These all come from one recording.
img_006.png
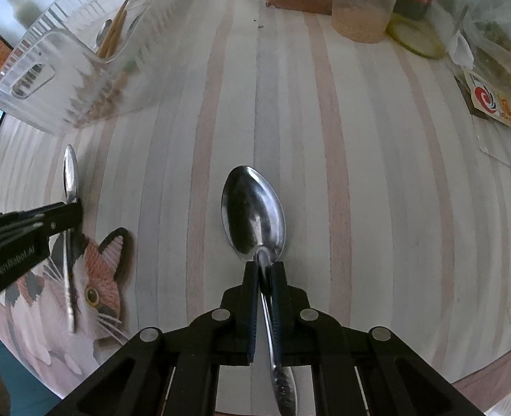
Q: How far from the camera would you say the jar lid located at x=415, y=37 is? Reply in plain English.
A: Roughly 14.9cm from the viewpoint.
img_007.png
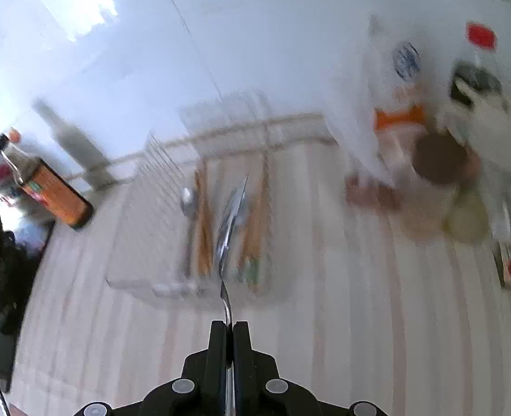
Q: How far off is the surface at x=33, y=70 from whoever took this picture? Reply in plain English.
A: It's 27.4cm away.
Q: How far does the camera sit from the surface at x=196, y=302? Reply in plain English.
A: Approximately 31.9cm.
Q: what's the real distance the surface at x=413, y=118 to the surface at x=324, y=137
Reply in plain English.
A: Close to 15.1cm.
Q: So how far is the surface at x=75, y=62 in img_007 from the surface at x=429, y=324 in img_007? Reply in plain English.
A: Somewhere around 52.2cm.
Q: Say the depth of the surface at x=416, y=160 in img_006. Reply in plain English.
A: Roughly 13.4cm from the viewpoint.
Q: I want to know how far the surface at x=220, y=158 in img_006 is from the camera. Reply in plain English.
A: That's 15.5cm.
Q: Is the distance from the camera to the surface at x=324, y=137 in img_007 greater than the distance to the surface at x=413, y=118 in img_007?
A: yes
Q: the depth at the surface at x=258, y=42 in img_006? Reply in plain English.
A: It's 17.4cm away.
